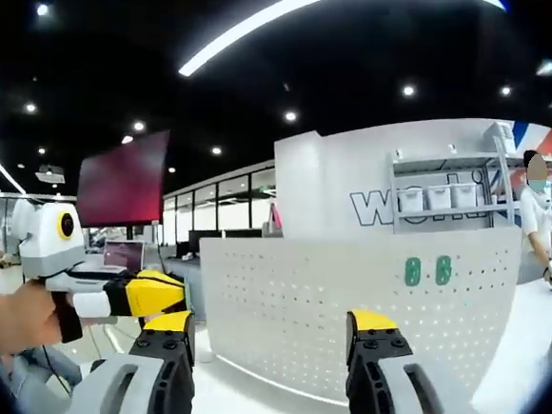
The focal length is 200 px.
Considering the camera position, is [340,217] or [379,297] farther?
[340,217]

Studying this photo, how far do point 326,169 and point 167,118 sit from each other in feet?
9.274

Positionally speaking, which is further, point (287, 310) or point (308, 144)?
point (308, 144)

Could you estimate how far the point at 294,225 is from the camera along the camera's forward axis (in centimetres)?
278.9

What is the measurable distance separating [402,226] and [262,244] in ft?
7.990

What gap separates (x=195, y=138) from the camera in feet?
12.189

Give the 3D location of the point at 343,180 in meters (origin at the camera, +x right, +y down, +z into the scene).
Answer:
(0.943, -0.383, 2.717)

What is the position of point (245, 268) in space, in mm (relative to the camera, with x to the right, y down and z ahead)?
(-67, 134, 419)

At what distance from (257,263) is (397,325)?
0.294m

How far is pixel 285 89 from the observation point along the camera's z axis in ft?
8.326

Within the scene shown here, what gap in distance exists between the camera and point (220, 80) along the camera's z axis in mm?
2278

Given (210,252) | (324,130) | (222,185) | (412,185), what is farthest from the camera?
(222,185)

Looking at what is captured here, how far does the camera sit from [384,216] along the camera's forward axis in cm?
236.3

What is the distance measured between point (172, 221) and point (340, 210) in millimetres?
5346

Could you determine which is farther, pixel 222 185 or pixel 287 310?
pixel 222 185

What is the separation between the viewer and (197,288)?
87.44 inches

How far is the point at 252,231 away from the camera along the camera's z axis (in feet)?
12.823

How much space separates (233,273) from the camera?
0.438 meters

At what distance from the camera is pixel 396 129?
91.18 inches

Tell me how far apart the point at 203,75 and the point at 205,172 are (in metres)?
3.240

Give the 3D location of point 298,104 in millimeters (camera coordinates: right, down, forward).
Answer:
(355, -1616, 2857)

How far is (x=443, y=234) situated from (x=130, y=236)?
1040 mm

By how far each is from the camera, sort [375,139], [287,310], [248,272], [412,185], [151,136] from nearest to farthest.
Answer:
[287,310] → [248,272] → [151,136] → [412,185] → [375,139]
